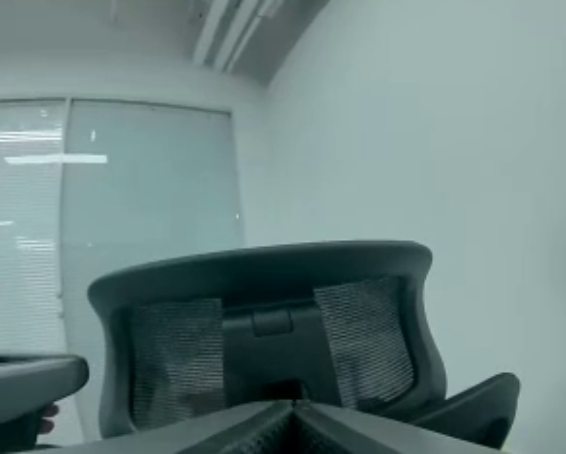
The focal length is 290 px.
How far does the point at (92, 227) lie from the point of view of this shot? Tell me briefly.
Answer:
Maybe 4.9 ft.
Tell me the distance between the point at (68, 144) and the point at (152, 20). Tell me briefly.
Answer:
Estimated: 3.8 ft.
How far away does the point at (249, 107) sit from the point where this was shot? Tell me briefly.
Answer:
About 7.0 ft.
